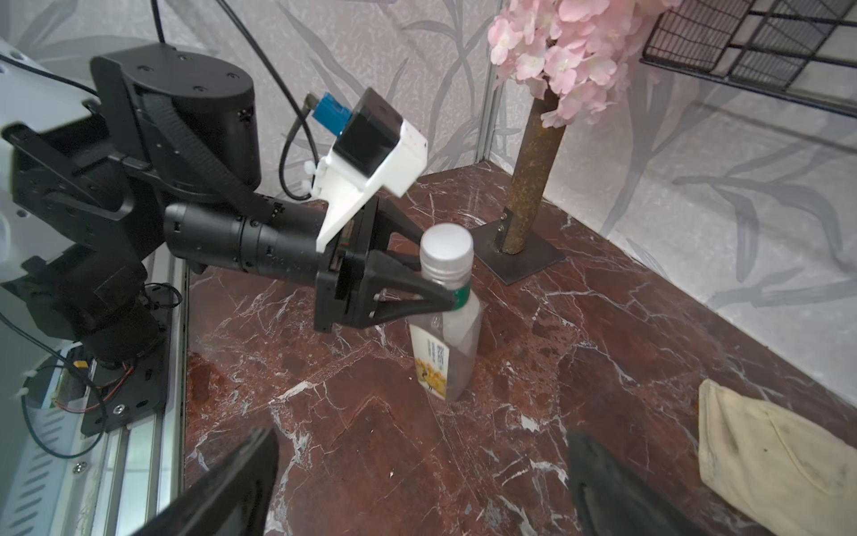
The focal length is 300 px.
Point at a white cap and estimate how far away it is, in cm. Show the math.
Position in the image: (447, 240)
Edges: (446, 223), (446, 281)
Apparent size = 281 − 223 = 58 px
Actual size ≈ 4.3 cm
Distance from the camera = focal length × actual size / apparent size = 300 × 4.3 / 58 = 22.2 cm
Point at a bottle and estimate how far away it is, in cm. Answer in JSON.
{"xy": [444, 333], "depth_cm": 26.9}
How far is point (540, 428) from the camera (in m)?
0.336
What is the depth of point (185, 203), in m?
0.194
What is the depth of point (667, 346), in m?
0.417
